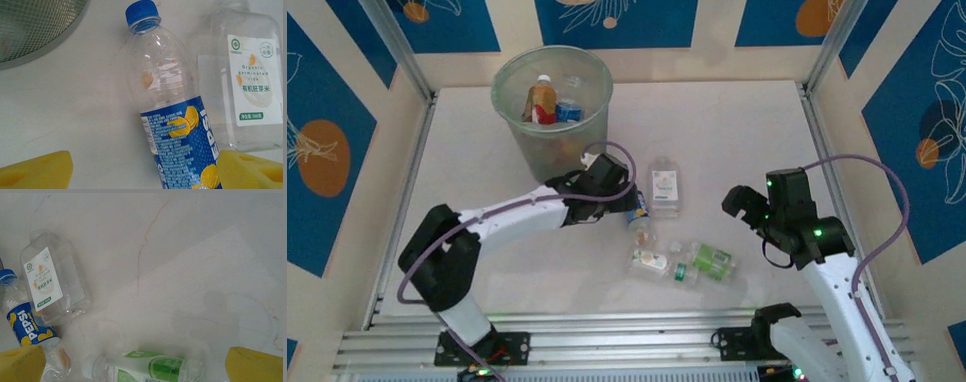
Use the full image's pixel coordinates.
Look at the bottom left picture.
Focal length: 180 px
Input: Gripper-to-green-labelled bottle at (152, 375) alignment offset, please.
(1) right: 2.0 cm / up: 10.7 cm
(2) right: 2.0 cm / down: 10.7 cm
(3) left: 2.0 cm / down: 10.7 cm
(4) left: 2.0 cm / up: 10.7 cm
Output: (2)
Input: Distance from the jaw tips to the green-labelled bottle at (152, 375) along the approach axis?
(1) 3.8 cm
(2) 7.1 cm
(3) 13.1 cm
Output: (2)
